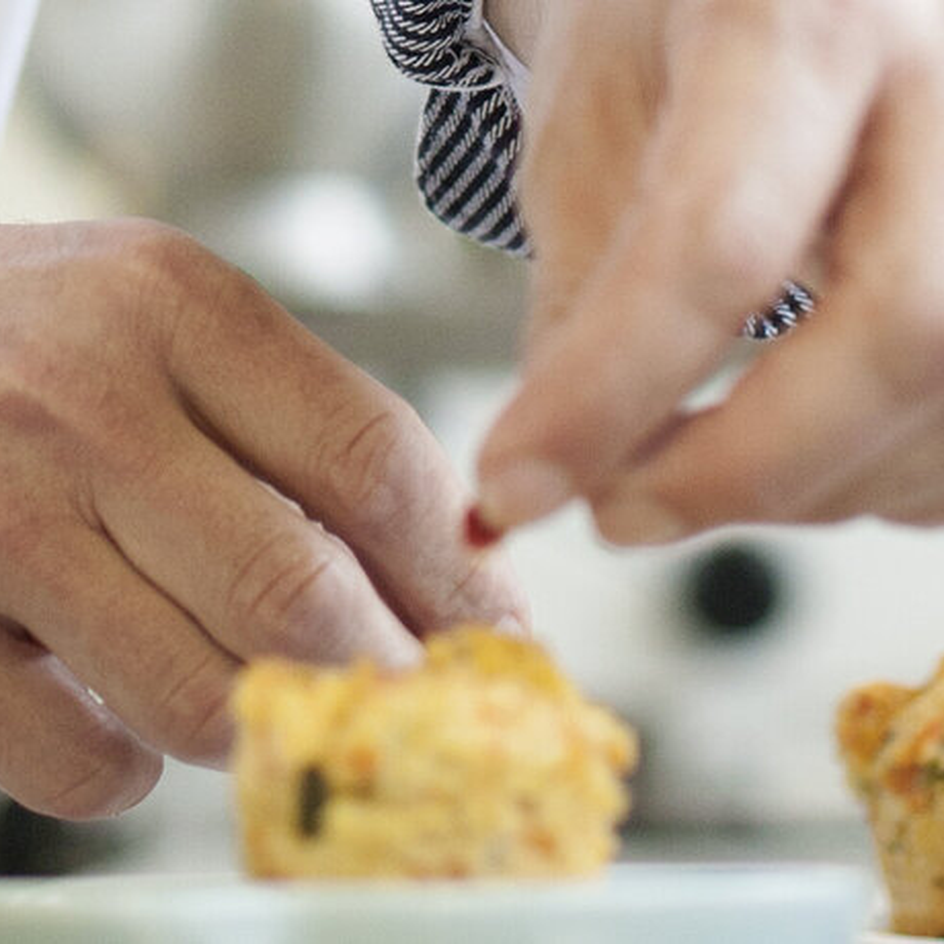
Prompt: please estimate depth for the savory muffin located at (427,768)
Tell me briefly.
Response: The savory muffin located at (427,768) sits about 20.5 inches away.

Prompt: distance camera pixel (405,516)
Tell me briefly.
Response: Roughly 28.6 inches.

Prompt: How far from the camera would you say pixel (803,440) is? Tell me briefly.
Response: Close to 23.7 inches.

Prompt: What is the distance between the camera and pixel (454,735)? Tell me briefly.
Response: Its depth is about 20.6 inches.

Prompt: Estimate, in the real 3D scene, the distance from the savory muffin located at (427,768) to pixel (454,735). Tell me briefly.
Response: Around 0.3 inches, point to point.

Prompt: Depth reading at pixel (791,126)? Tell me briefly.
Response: 24.1 inches.

